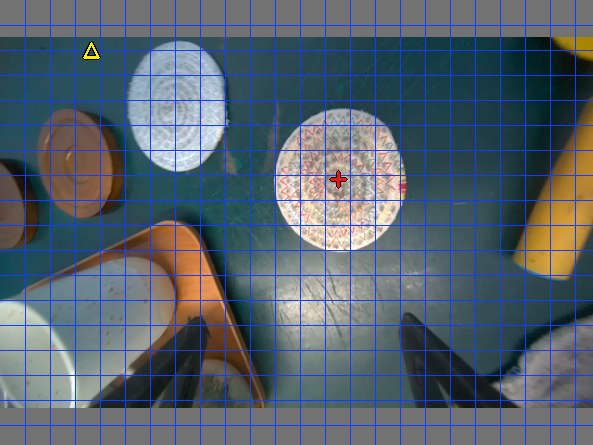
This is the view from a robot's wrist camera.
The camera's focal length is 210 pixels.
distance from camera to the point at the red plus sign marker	17.2 centimeters.
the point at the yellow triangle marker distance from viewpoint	21.5 centimeters.
